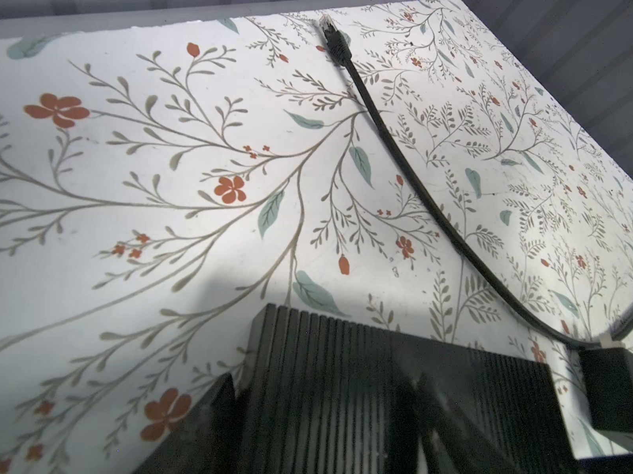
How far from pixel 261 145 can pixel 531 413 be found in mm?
177

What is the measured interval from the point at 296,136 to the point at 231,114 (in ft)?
0.129

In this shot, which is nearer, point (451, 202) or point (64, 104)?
point (64, 104)

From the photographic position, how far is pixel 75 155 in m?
0.114

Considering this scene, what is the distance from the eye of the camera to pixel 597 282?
0.243m

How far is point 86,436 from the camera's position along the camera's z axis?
83 mm

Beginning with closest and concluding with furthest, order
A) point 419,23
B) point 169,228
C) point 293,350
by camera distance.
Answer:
point 293,350 < point 169,228 < point 419,23

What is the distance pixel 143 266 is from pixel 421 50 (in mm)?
343

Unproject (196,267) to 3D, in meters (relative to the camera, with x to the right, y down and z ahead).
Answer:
(-0.050, 0.012, 0.114)

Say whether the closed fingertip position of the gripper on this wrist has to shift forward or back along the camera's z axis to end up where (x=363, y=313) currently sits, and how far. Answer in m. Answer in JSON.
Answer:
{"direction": "forward", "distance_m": 0.041}

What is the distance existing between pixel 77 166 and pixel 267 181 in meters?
0.078

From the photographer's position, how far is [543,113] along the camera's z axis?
387mm

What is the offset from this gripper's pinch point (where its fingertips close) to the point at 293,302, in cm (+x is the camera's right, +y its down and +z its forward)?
(-1.3, -2.2, 3.0)

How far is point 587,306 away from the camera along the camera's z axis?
8.64 inches

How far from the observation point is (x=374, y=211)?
168 mm

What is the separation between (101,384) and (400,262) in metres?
0.142

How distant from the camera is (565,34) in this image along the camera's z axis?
0.428 meters

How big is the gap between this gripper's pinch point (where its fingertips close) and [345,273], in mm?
58

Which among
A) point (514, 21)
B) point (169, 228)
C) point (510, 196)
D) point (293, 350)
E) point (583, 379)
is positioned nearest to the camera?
point (293, 350)

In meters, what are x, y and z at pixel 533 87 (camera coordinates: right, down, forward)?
(0.352, -0.228, 0.420)

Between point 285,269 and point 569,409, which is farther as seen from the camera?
point 569,409

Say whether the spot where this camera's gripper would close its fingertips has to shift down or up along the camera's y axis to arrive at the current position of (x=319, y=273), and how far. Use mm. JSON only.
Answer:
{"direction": "up", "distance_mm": 33}

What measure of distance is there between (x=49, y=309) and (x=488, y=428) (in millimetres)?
162

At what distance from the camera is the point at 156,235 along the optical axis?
0.113 metres

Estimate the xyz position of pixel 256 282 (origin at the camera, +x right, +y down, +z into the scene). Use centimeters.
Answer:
(-2.6, 1.9, 12.1)

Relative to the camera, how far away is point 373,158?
18.9 centimetres

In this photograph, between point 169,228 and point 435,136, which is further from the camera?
point 435,136
